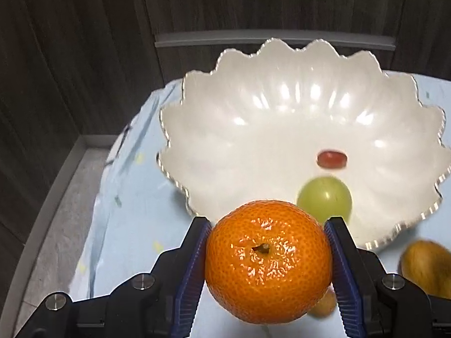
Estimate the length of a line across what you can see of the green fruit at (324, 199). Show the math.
Actual size ≈ 4.5 cm
Edges: (296, 201), (351, 198)
Size in pixels = √((351 − 296)² + (201 − 198)²) = 55 px
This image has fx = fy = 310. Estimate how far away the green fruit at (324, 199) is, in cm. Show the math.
Distance = focal length × actual size ÷ size in pixels = 310 × 4.5 ÷ 55 = 25.4 cm
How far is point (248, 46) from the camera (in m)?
0.68
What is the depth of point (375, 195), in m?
0.28
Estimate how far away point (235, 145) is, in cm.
33.4
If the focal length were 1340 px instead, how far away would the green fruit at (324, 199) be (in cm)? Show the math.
Distance = focal length × actual size ÷ size in pixels = 1340 × 4.5 ÷ 55 = 109.6 cm
